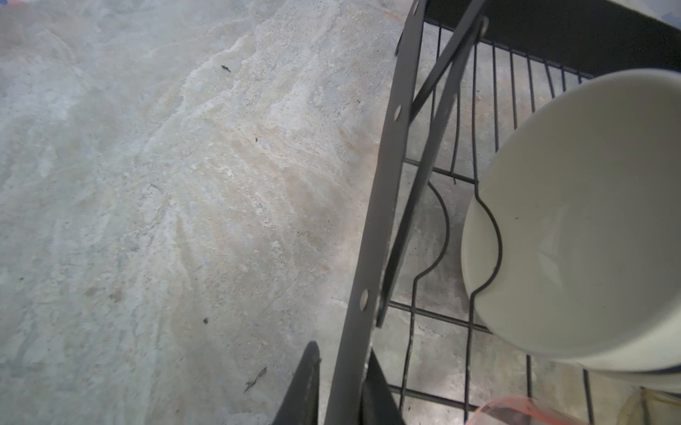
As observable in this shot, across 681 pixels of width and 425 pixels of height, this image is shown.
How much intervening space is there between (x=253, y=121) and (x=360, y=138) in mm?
85

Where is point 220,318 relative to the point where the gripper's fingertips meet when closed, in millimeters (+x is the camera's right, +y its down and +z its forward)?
(-66, 4, 44)

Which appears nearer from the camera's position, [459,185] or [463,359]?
[463,359]

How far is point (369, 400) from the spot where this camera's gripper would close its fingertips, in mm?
34

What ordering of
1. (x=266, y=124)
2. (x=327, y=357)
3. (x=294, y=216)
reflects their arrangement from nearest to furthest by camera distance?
(x=327, y=357) → (x=294, y=216) → (x=266, y=124)

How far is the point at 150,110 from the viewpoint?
17.5 centimetres

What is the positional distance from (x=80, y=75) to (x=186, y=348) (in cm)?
20.2

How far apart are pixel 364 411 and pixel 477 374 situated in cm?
12.6

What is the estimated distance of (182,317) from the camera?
0.136 metres

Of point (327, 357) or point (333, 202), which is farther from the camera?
point (333, 202)

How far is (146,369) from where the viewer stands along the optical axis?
0.412 ft

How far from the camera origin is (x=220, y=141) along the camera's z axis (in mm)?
175

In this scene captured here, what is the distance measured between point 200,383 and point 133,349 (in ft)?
0.131

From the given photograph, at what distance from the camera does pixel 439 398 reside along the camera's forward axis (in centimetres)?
14.2

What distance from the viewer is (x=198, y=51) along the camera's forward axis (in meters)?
0.199

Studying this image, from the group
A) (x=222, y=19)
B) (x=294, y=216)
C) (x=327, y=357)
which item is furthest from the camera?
(x=222, y=19)

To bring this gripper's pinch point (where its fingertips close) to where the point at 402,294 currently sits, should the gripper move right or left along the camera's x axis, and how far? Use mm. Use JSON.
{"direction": "right", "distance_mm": 45}

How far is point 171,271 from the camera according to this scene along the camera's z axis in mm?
143

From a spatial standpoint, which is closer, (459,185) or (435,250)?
(435,250)

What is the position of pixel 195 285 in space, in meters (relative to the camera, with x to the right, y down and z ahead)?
(-0.083, 0.038, 0.142)

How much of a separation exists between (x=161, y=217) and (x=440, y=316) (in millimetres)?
190

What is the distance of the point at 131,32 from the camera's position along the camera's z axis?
195 millimetres

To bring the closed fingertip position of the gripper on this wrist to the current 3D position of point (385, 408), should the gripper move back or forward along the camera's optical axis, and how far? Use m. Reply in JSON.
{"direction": "back", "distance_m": 0.037}

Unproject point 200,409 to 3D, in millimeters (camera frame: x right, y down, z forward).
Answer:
(-70, 93, 124)

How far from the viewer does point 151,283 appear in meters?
0.139

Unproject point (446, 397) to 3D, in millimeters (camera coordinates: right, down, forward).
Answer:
(66, 100, 142)

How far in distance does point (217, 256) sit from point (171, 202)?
47mm
